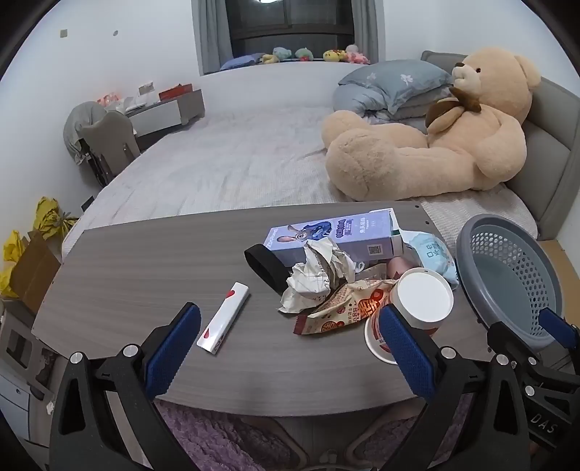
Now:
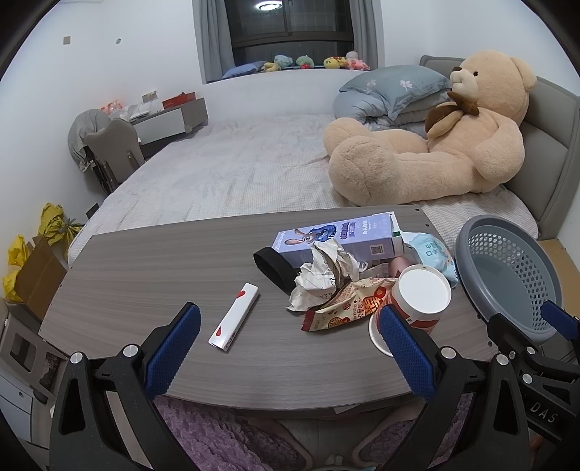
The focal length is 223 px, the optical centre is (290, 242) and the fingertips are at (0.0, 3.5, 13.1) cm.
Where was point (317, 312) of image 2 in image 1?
[310, 317]
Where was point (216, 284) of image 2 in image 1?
[207, 282]
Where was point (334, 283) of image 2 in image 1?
[328, 285]
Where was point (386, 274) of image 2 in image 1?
[384, 275]
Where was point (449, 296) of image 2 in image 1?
[451, 303]
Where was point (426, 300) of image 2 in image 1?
[426, 307]
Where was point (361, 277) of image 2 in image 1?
[357, 278]
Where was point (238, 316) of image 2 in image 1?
[227, 317]
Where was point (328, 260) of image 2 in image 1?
[322, 261]
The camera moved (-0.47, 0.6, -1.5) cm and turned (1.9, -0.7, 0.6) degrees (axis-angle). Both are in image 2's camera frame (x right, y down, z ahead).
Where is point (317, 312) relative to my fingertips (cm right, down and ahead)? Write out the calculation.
Match in image 1: (310, 317)
Lens distortion: small
Corrected for the turn = (310, 317) rotated by (-1.9, 0.7, -0.6) degrees = (314, 325)
Disparity in y = 325 - 312 = 13 px
Pixels from centre = 325 - 242 = 83 px
Depth = (focal length * move down - pixels from centre * move ahead) / disparity = (223 * 0.6 - 83 * (-1.5)) / 13 = (133.8 - (-124.5)) / 13 = 258.3 / 13 = 19.9 cm
Right of the camera: about 2.5 cm
Down from the camera: about 6.5 cm
Offset = (right, down, depth) - fingertips = (2.5, 6.5, 19.9) - (0.0, 3.5, 13.1) = (2.5, 3.0, 6.8) cm
Between the fingers? no
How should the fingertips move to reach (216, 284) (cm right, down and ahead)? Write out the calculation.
Match in image 1: (207, 282)
Lens distortion: small
Corrected for the turn = (207, 282) rotated by (-1.9, 0.7, -0.6) degrees = (210, 290)
Disparity in x = 210 - 216 = -6 px, too small to triangulate
Depth by eye: about 28.4 cm
Right of the camera: about -10.0 cm
Down from the camera: about 5.6 cm
Offset = (right, down, depth) - fingertips = (-10.0, 5.6, 28.4) - (0.0, 3.5, 13.1) = (-10.0, 2.1, 15.3) cm
Between the fingers? no
